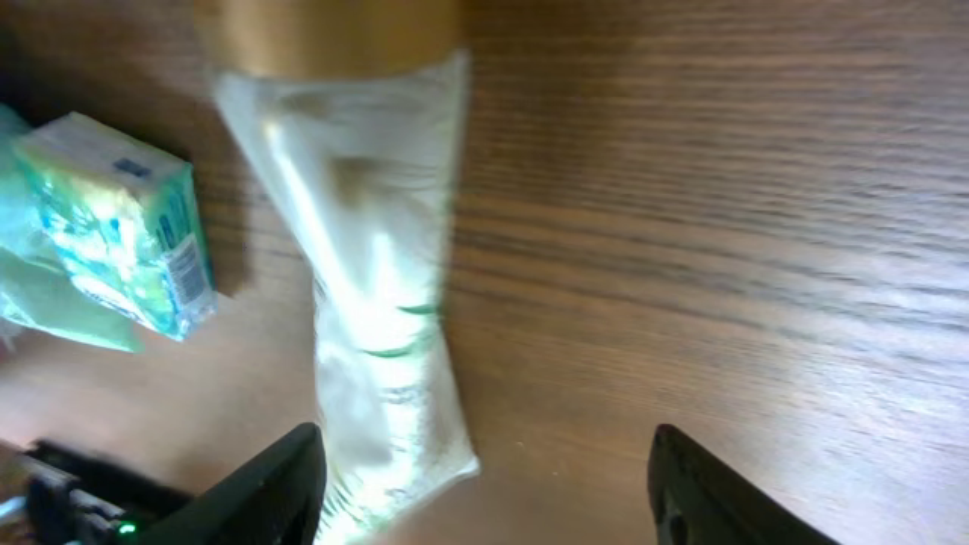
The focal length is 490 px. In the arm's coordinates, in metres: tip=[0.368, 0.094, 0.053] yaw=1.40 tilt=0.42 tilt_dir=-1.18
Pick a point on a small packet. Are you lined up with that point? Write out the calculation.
Small packet: pixel (109, 183)
Where the gripper would land: (557, 270)
Error right in the picture ≈ -0.140 m
Error up in the picture ≈ 0.013 m
Picture right, in the arm's axes = (cos(yaw), sin(yaw)) = (cos(1.40), sin(1.40)) = (0.170, 0.985)
Picture up, in the arm's axes = (-sin(yaw), cos(yaw)) = (-0.985, 0.170)
Move = error right × picture right + error up × picture up = -0.140 × (0.170, 0.985) + 0.013 × (-0.985, 0.170) = (-0.037, -0.136) m
Goal = tip + move = (0.368, 0.094) + (-0.037, -0.136) = (0.331, -0.042) m
Length of the move = √((-0.037)² + (-0.136)²) = 0.141 m
Lined up (within 0.02 m)? 0.141 ≥ 0.02, so no
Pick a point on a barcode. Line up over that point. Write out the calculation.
Barcode: pixel (186, 273)
Where the gripper would land: (557, 270)
Error right in the picture ≈ -0.137 m
Error up in the picture ≈ -0.028 m
Picture right, in the arm's axes = (cos(yaw), sin(yaw)) = (cos(1.40), sin(1.40)) = (0.170, 0.985)
Picture up, in the arm's axes = (-sin(yaw), cos(yaw)) = (-0.985, 0.170)
Move = error right × picture right + error up × picture up = -0.137 × (0.170, 0.985) + (-0.028) × (-0.985, 0.170) = (0.004, -0.140) m
Goal = tip + move = (0.368, 0.094) + (0.004, -0.140) = (0.372, -0.046) m
Length of the move = √(0.004² + (-0.140)²) = 0.140 m
Lined up already (within 0.02 m)? 0.140 ≥ 0.02, so no
